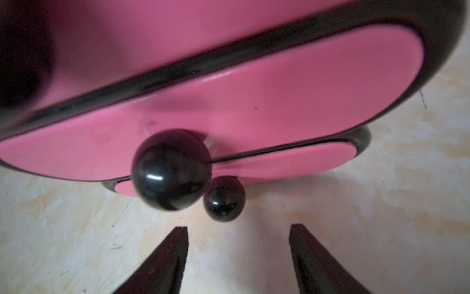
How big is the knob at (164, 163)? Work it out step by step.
Real size ≈ 3.0 cm
Opposite edges: (143, 142), (199, 198)
Size in pixels = √((199 − 143)² + (198 − 142)²) = 79 px
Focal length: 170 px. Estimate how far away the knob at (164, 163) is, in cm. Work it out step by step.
Depth = focal length × real size ÷ size in pixels = 170 × 3.0 ÷ 79 = 6.5 cm
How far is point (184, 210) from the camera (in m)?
0.161
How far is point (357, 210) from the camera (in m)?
0.125
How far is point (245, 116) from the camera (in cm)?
6.4
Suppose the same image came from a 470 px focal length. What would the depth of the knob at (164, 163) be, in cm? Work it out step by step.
Depth = focal length × real size ÷ size in pixels = 470 × 3.0 ÷ 79 = 17.8 cm
